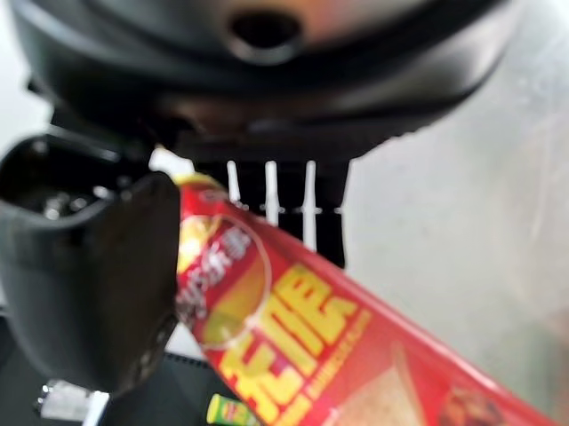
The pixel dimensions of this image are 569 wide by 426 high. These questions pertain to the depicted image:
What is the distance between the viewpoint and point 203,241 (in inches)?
3.76

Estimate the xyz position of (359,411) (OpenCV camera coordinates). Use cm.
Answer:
(2.1, 5.4, 7.6)

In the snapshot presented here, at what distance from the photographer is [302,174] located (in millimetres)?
107

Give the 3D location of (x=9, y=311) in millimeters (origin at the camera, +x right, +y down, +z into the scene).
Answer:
(-65, 21, 62)

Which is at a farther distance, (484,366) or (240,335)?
(484,366)

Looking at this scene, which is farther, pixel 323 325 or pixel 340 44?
pixel 323 325

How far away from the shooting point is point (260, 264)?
0.300 ft

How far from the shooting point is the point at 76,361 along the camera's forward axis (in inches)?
2.84

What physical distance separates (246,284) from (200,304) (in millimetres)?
17

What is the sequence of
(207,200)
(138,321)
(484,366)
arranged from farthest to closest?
(484,366) → (207,200) → (138,321)

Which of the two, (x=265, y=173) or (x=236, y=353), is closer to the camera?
(x=236, y=353)

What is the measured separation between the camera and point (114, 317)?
0.07 m

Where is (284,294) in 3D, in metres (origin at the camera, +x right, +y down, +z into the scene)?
(0.000, 0.024, 0.087)

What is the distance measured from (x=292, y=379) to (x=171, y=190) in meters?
0.07

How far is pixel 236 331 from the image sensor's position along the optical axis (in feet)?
0.28

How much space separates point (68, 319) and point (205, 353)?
0.134ft

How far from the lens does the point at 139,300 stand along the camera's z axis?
7.2cm

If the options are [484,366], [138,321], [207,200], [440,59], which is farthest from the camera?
[484,366]

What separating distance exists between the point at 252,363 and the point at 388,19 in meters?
0.09

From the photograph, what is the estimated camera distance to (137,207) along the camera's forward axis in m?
0.06

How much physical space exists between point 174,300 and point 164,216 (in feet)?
0.10

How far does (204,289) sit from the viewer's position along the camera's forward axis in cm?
9.0
